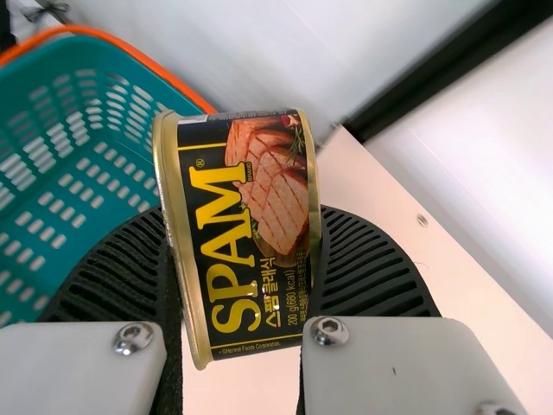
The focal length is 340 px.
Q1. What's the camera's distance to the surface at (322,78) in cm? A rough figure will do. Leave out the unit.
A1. 47

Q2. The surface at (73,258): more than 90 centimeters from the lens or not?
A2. nope

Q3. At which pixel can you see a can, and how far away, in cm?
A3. (246,233), 11 centimeters

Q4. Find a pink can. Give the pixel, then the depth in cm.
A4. not in the image

